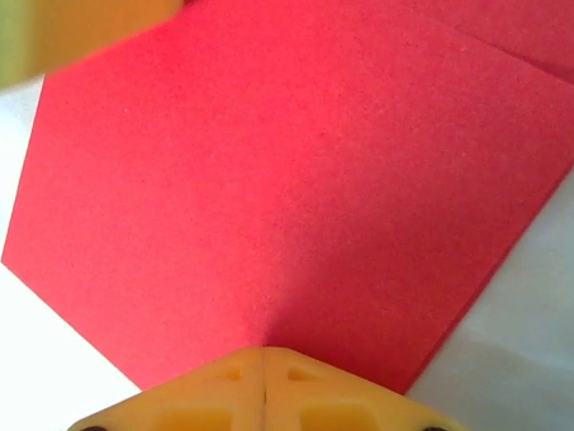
The 3D distance between the spot at pixel (161, 330) and the spot at pixel (112, 391) comes to 2.5 cm.
The spot at pixel (513, 214) lies at roughly 7.2 cm from the camera.
The direct distance between the spot at pixel (520, 150) and the spot at pixel (283, 264) works out to 4.2 cm.
Along the camera's viewing axis, the spot at pixel (283, 264) is 9.0 cm out.
The actual distance between the spot at pixel (384, 416) and the spot at pixel (477, 133) is close to 4.1 cm.
Between the spot at pixel (112, 391) and the spot at pixel (520, 150), the one that comes first in depth is the spot at pixel (520, 150).
The z-distance from the camera to the spot at pixel (384, 416) is 6.9 cm.
The spot at pixel (477, 133) sits 7.1 cm from the camera.
